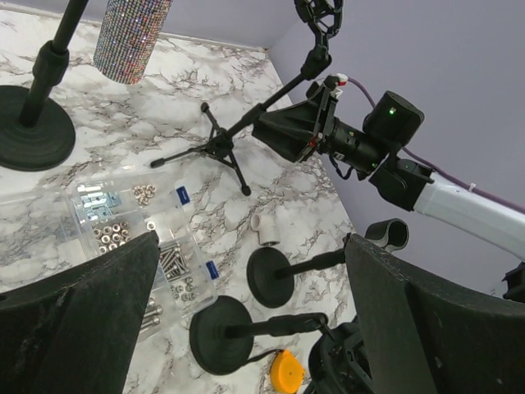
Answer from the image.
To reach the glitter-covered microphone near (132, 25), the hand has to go left.
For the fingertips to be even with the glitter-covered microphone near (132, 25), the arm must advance 16 centimeters.
